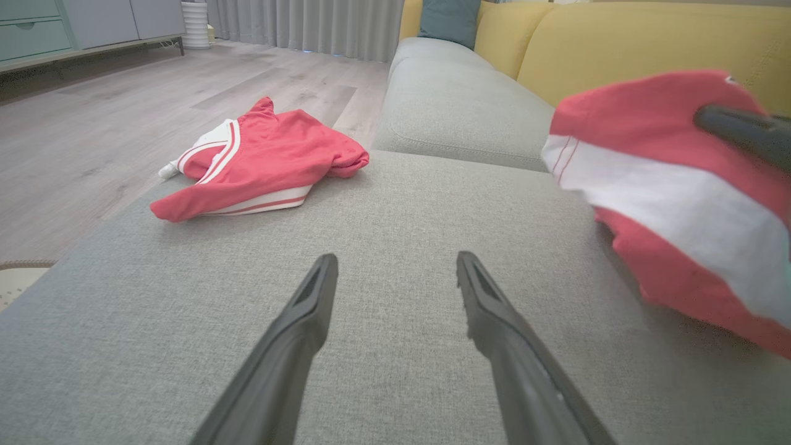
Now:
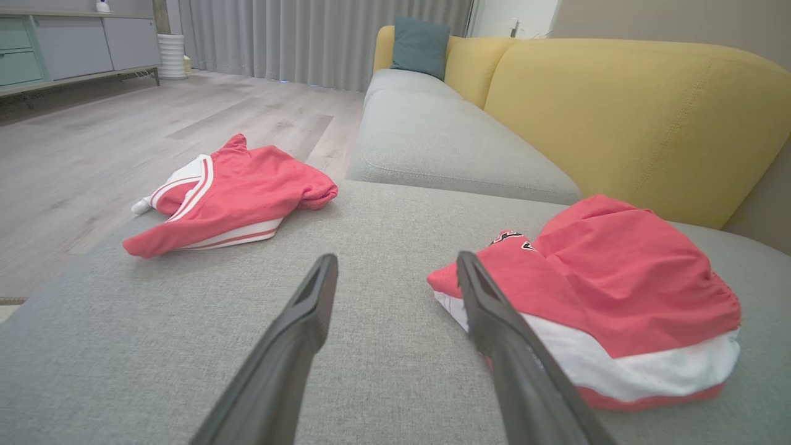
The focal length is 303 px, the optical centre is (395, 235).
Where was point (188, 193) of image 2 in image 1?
[215, 157]
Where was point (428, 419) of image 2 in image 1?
[471, 404]
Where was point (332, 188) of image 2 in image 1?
[363, 155]
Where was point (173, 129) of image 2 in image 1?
[198, 99]
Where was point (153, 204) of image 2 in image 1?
[180, 168]
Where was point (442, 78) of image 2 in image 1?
[472, 47]
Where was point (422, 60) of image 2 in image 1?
[452, 28]
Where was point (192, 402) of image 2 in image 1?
[222, 371]
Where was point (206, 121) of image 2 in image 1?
[230, 91]
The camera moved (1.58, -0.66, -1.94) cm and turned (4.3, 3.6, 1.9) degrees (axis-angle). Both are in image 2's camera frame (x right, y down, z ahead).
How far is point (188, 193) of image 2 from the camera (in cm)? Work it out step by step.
Match in image 1: (215, 157)
Lens distortion: small
Corrected for the turn = (215, 157) rotated by (-4.3, -3.6, -1.9) degrees = (189, 185)
Parallax in y = 185 - 193 = -8 px, too small to triangulate
Depth ~ 33.3 cm
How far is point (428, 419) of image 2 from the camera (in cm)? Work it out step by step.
Match in image 1: (471, 404)
Lens distortion: small
Corrected for the turn = (471, 404) rotated by (-4.3, -3.6, -1.9) degrees = (460, 430)
Parallax in x = 460 - 428 = 32 px
Pixels from centre = 460 - 395 = 65 px
Depth = (focal length * move right - pixels from centre * move ahead) / parallax = (303 * 1.58 - 65 * (-1.94)) / 32 = (478.74 - (-126.1)) / 32 = 604.84 / 32 = 18.9 cm
